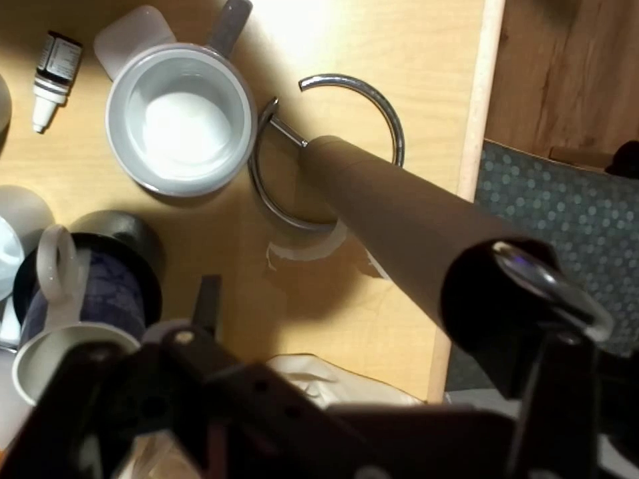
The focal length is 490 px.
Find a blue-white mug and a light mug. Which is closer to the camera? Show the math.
Blue-white mug: at (85, 309), depth: about 29.1 cm
Light mug: at (180, 111), depth: about 38.9 cm
Depths: 29.1 < 38.9
Closer to the camera: blue-white mug
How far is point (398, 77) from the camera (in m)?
0.41
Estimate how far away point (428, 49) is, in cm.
40.7
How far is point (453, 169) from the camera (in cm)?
44.0
